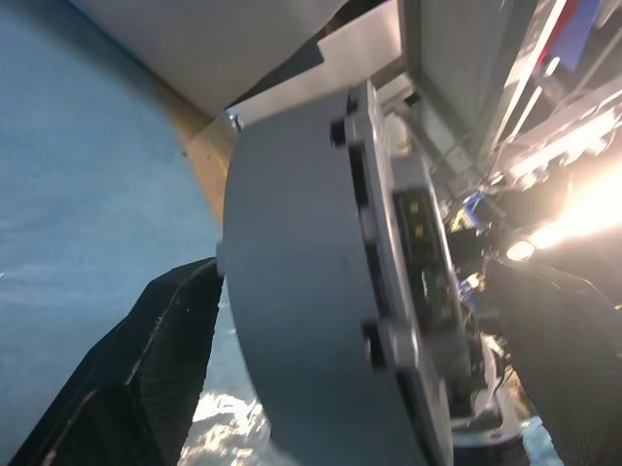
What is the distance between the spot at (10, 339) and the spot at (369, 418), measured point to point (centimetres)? 16.8 centimetres
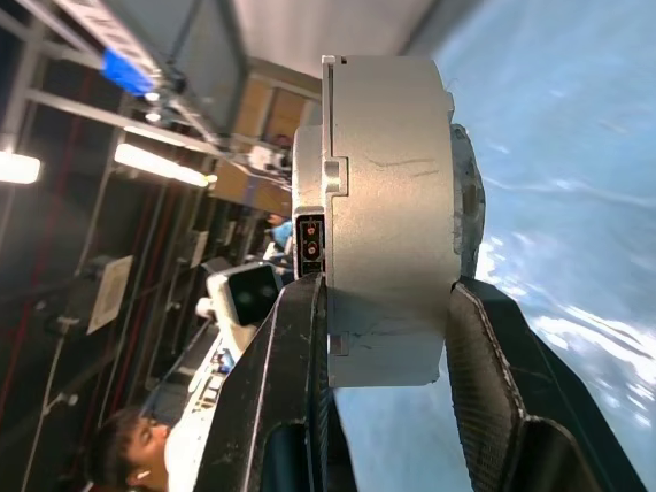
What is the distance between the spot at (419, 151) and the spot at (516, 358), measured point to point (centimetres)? 4.6 centimetres
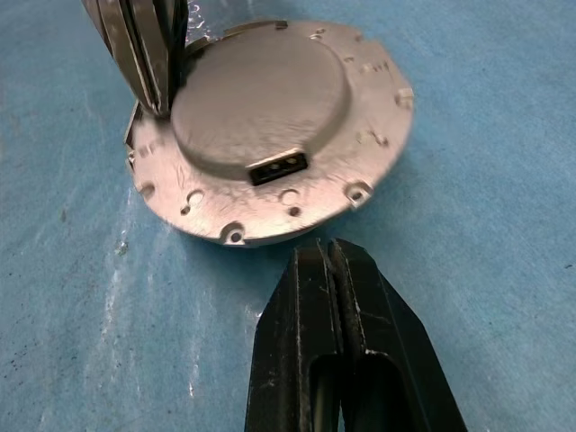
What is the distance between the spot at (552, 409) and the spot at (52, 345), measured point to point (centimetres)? 16.6 centimetres
